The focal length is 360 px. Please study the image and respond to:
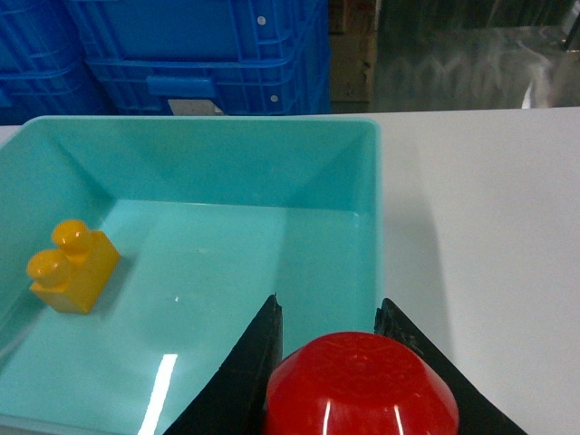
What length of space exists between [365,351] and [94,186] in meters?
0.397

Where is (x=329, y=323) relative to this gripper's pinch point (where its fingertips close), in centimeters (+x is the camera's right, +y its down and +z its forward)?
(1.8, 5.3, 18.0)

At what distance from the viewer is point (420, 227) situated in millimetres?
343

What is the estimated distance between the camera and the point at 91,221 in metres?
0.378

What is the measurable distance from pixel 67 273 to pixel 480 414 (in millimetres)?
301

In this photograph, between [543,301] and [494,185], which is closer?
[543,301]

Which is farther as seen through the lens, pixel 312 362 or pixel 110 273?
pixel 110 273

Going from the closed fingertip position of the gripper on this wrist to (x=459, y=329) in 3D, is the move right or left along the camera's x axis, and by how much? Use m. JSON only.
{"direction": "right", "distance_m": 0.116}

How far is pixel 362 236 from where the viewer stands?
332mm

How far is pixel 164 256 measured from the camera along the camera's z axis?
0.340m

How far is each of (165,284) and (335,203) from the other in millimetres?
172

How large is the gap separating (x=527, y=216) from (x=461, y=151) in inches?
4.23

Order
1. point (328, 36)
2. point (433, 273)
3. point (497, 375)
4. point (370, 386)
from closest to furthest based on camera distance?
point (370, 386)
point (497, 375)
point (433, 273)
point (328, 36)

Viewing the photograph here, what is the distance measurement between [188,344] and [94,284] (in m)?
0.102

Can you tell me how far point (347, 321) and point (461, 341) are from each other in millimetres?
85

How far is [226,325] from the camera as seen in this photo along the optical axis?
28.7 cm

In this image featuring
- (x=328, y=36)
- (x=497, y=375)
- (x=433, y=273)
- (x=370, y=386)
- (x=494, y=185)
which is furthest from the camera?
(x=328, y=36)

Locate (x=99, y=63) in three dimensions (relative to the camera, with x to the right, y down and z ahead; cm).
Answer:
(-29.0, -24.1, 53.4)

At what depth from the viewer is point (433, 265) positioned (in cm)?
31.5

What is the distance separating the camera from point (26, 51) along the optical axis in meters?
0.501

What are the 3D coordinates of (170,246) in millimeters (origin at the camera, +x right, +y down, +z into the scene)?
(-119, 20, 346)

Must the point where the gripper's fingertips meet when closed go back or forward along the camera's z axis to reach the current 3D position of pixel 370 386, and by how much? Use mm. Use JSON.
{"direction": "back", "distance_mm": 41}

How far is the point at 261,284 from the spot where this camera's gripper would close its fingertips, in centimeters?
21.3

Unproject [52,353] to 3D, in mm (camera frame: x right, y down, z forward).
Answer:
(-190, 100, 283)

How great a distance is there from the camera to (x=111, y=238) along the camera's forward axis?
360 millimetres

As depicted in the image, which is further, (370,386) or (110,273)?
(110,273)

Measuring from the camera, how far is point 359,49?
0.873 metres
